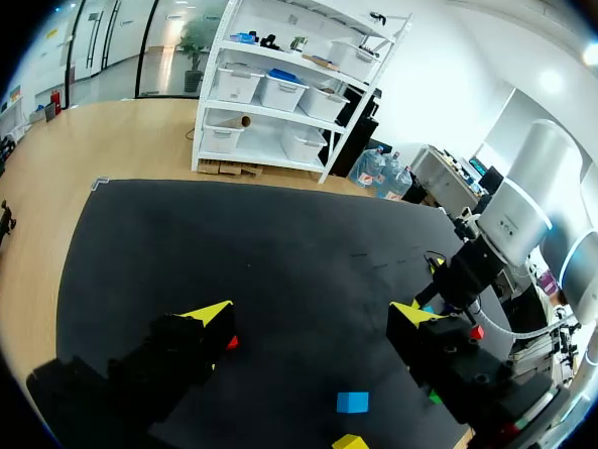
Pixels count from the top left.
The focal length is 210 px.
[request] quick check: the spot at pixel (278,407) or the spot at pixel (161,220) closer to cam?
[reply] spot at pixel (278,407)
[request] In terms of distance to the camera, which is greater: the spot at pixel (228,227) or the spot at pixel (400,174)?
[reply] spot at pixel (400,174)
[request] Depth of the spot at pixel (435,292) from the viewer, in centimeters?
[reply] 29.4
